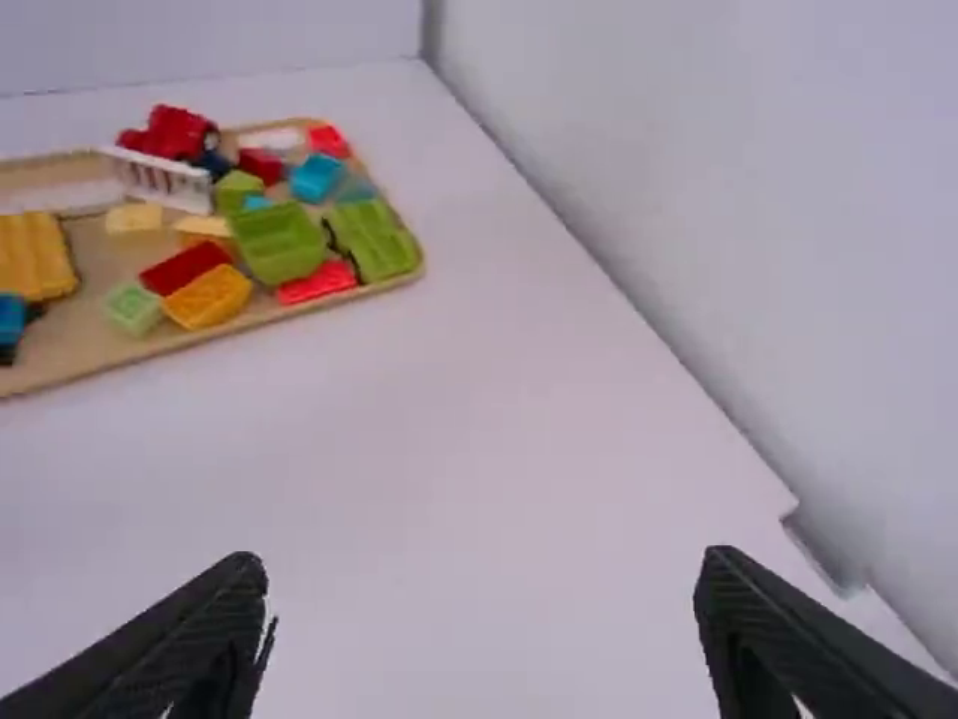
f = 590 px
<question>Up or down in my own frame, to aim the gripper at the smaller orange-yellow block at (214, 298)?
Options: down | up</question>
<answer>down</answer>
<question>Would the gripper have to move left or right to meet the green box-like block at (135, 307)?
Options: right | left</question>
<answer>left</answer>
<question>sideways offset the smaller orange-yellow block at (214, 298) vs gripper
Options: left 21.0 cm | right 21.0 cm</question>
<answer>left 21.0 cm</answer>
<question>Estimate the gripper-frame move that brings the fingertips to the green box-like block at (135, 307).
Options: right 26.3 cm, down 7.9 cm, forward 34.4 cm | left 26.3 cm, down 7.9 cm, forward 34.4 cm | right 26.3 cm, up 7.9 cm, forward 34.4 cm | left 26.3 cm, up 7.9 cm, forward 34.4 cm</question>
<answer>left 26.3 cm, down 7.9 cm, forward 34.4 cm</answer>
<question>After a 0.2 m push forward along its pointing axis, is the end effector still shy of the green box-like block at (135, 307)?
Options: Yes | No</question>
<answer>Yes</answer>
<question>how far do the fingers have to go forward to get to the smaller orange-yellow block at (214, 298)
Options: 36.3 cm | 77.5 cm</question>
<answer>36.3 cm</answer>
